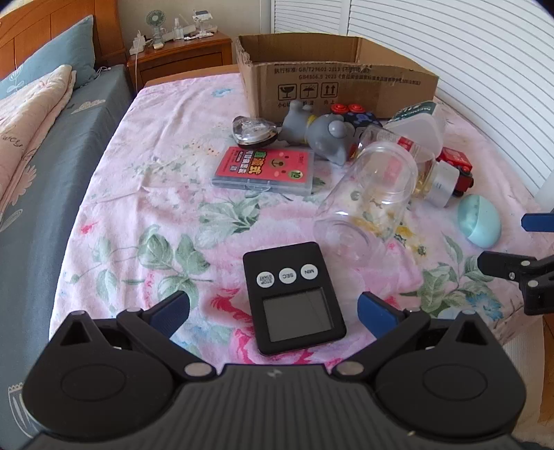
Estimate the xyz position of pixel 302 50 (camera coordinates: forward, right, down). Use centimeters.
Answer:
(40.7, 5.5, -35.2)

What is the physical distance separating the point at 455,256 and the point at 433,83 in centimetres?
23.9

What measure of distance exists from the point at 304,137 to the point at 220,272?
0.482ft

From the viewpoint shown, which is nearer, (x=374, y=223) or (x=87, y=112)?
(x=374, y=223)

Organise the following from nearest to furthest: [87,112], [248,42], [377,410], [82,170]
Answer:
1. [377,410]
2. [248,42]
3. [82,170]
4. [87,112]

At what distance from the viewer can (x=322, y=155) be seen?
0.743 feet

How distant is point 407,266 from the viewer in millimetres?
171

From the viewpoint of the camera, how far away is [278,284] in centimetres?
15.6

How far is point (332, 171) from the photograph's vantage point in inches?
9.09

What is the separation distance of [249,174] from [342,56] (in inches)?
16.15

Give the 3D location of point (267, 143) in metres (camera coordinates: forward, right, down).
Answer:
(0.224, -0.006, -0.080)

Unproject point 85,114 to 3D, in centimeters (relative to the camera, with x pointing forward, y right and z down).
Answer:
(56.0, -56.4, -35.5)

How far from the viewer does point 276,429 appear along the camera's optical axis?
40 millimetres

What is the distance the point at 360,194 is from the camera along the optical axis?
154mm

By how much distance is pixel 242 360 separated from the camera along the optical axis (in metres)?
0.14

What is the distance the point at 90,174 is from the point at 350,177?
0.53 meters

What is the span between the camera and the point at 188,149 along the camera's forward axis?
25.5cm

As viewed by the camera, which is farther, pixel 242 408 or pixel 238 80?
pixel 238 80

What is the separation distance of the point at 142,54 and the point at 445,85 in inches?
46.62

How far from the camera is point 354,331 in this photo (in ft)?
0.47

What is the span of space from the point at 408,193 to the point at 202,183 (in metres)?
0.17

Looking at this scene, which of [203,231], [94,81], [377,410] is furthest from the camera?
[94,81]

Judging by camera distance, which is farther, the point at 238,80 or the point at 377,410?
the point at 238,80
